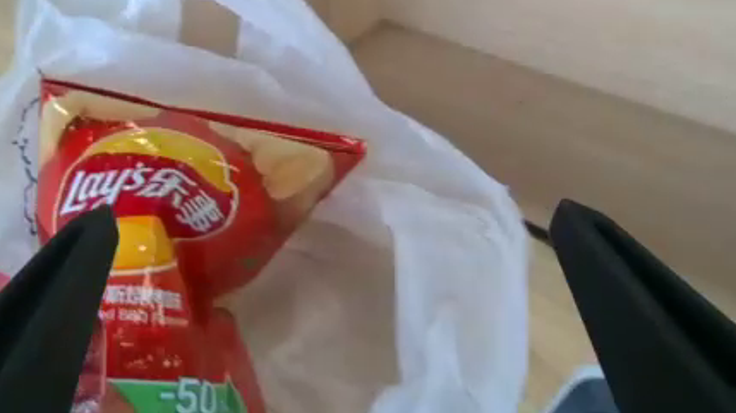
Weighing pixel x=340, y=328 against pixel x=678, y=57 for camera distance, the nearer is pixel x=340, y=328.
Taking depth into account, pixel x=210, y=81 and pixel x=639, y=131 are 287 millimetres apart.
Pixel x=639, y=131 sits 403 millimetres from the camera.
The camera sees pixel x=210, y=81 at a depth of 288 millimetres.
The depth at pixel x=67, y=67 is 257 millimetres.
